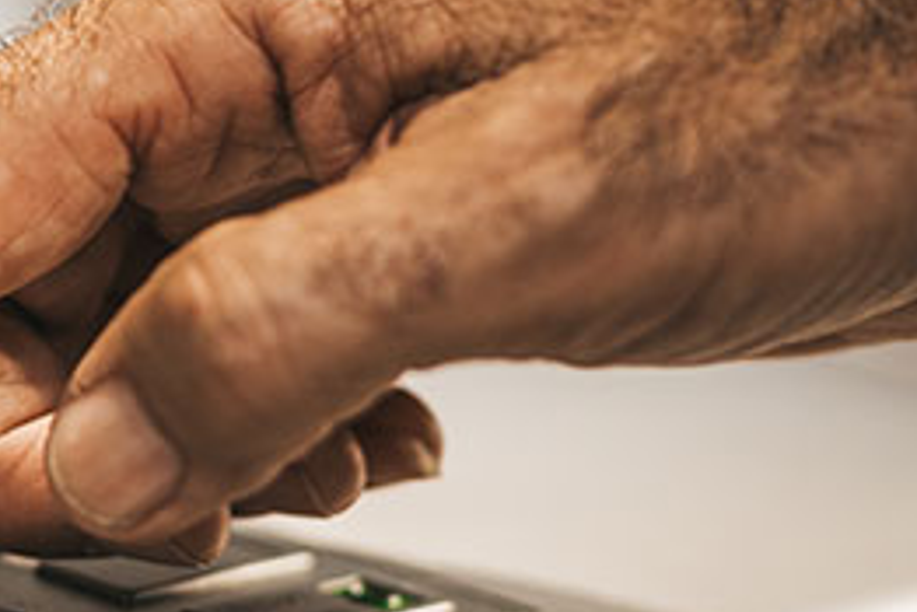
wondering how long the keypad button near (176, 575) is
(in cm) 3.2
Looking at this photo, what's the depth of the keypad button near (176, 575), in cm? 46.3
